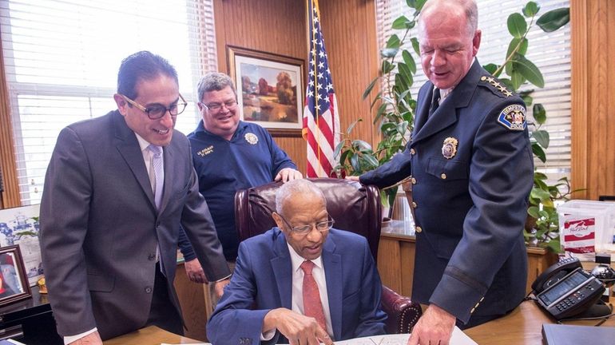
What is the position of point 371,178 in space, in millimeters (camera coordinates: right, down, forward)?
(278, 26, 1759)

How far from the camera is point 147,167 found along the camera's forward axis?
1.41 metres

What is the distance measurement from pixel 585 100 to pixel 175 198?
2.40 m

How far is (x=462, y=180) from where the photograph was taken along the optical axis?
1130mm

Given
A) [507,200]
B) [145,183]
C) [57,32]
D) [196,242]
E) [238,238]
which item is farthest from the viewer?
[57,32]

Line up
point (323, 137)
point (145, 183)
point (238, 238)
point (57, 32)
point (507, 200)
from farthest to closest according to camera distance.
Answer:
1. point (323, 137)
2. point (57, 32)
3. point (238, 238)
4. point (145, 183)
5. point (507, 200)

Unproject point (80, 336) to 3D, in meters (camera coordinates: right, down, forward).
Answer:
(-0.65, 0.47, 1.17)

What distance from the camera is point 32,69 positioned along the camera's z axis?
2.39 m

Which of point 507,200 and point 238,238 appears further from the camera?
point 238,238

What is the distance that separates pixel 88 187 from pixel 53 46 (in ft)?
5.59

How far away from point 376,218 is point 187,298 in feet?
4.91

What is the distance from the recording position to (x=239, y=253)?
1.45 meters

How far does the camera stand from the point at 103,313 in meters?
1.31

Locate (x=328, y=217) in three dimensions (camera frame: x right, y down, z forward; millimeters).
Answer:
(74, 157, 1412)

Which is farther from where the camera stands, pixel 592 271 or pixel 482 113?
pixel 592 271

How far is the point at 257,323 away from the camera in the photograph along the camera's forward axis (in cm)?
116

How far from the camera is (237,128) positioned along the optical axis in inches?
92.4

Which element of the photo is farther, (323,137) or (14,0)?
(323,137)

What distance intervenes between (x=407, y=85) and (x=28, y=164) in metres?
2.62

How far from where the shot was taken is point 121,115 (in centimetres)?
136

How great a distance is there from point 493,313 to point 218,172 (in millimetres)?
1485

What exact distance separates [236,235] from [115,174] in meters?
0.98

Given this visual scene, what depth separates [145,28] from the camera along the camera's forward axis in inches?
112
